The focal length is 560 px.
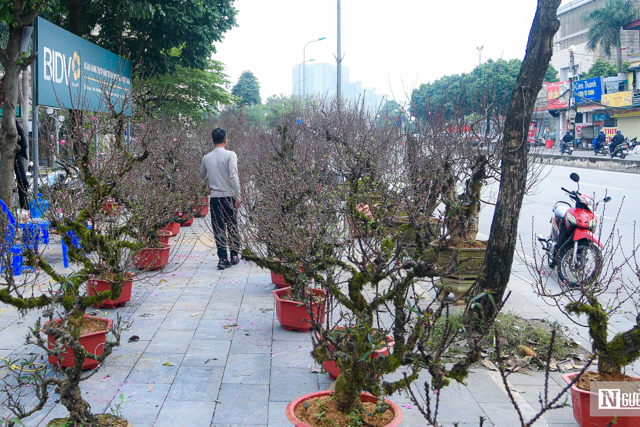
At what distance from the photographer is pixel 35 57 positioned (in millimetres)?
9238

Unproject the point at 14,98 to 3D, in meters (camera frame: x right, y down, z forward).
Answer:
(-5.06, -1.90, 9.04)

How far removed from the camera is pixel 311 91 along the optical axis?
30.7 meters

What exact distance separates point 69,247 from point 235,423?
1784 millimetres

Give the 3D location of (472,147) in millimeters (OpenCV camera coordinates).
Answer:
(1960, -849, 7298)

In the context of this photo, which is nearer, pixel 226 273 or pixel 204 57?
pixel 226 273

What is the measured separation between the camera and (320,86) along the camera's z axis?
194ft

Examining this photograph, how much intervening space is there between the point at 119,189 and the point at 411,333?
3.33 metres

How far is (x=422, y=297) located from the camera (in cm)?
424

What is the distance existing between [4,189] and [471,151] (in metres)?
7.46

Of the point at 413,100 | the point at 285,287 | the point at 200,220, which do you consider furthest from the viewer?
the point at 200,220

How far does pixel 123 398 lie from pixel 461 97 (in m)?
5.19

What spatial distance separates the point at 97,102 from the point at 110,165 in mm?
8591

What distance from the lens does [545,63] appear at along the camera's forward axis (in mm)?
4836

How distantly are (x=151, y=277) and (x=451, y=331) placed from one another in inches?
161

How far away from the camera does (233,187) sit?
748 centimetres

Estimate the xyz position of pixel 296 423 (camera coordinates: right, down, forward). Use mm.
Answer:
(-126, 1108, 3023)

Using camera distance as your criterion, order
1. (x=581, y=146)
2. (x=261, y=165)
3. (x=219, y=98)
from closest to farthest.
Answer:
(x=261, y=165) < (x=219, y=98) < (x=581, y=146)

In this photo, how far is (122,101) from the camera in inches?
475

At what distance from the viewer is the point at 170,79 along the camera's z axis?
728 inches

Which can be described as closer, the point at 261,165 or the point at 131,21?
the point at 261,165

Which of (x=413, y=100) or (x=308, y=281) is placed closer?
(x=308, y=281)

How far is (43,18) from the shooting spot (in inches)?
427
